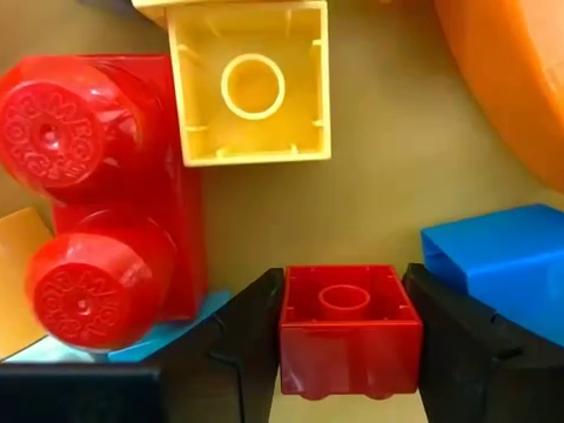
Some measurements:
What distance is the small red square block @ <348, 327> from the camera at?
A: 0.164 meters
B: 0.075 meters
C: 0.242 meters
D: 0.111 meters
B
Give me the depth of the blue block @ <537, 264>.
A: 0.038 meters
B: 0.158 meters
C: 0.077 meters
C
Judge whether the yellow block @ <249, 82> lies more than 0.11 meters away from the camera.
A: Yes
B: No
B
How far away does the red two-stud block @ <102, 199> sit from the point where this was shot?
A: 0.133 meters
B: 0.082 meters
B
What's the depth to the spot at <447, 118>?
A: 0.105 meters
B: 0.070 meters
A
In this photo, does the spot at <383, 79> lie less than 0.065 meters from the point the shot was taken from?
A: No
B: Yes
A
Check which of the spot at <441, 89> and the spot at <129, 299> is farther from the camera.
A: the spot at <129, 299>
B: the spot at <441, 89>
B
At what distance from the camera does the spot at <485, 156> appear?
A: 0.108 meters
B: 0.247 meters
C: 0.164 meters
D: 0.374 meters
A
